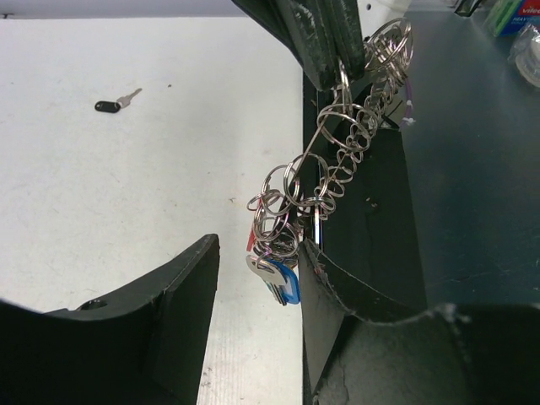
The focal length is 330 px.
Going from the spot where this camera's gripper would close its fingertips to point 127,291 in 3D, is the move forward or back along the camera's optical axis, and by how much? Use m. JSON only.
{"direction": "back", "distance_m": 0.065}

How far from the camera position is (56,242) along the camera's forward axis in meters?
0.48

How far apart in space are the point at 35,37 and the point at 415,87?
748mm

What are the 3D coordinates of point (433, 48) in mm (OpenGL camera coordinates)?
(313, 300, -623)

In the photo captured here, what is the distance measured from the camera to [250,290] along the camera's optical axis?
44.5cm

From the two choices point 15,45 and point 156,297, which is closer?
point 156,297

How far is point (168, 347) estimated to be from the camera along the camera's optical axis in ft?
0.26

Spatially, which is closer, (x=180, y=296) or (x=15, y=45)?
(x=180, y=296)

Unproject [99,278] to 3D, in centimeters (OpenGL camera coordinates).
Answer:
(-23.3, -9.9, -45.7)

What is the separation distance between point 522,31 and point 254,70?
483 millimetres

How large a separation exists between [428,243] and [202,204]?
33.2 cm

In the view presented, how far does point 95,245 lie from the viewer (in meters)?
0.48

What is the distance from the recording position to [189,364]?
0.330 ft

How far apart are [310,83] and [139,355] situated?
1.964ft

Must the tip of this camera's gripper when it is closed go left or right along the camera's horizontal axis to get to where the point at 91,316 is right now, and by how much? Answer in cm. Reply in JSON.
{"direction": "left", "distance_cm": 2.7}

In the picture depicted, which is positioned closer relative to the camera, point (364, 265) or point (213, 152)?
point (364, 265)

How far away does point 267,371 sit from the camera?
1.324ft

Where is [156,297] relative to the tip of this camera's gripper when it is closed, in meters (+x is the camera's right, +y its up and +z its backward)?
(-0.022, -0.005, 0.070)

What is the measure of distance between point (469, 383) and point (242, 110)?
22.62 inches

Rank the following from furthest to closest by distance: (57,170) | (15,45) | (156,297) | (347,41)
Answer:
1. (15,45)
2. (57,170)
3. (347,41)
4. (156,297)

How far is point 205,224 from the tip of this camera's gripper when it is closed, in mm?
348

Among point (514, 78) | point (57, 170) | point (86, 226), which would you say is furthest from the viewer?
point (514, 78)

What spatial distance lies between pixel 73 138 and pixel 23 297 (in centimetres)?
26.2

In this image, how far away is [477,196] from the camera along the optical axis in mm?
494

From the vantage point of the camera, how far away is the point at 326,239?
47.2cm

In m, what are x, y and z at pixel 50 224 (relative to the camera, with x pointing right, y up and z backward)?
(-0.326, -0.028, -0.491)

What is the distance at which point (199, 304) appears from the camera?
0.11m
